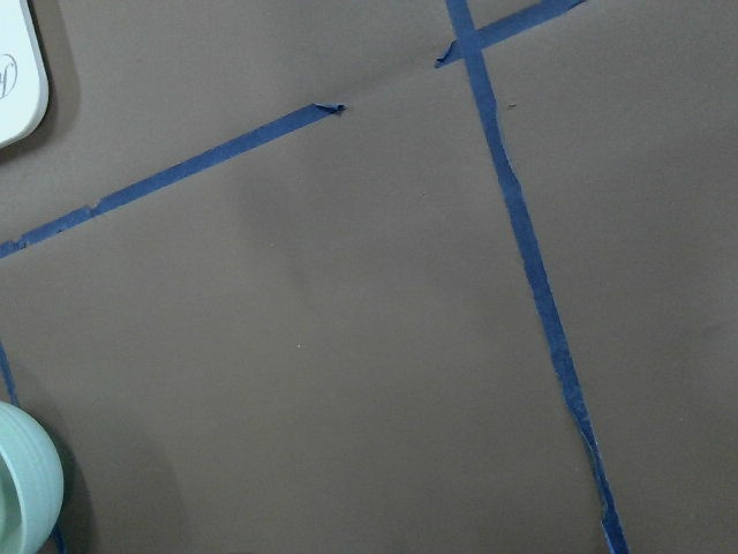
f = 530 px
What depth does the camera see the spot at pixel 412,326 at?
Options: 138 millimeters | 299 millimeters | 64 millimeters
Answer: 299 millimeters
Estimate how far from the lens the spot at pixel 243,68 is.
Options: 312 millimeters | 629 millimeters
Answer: 312 millimeters
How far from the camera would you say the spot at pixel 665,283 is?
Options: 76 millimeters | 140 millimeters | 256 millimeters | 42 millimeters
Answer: 256 millimeters
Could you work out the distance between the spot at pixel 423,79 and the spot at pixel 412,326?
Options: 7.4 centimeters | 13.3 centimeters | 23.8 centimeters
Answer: 13.3 centimeters
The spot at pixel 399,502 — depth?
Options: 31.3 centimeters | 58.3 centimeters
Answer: 31.3 centimeters
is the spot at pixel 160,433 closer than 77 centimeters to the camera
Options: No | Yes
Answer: Yes
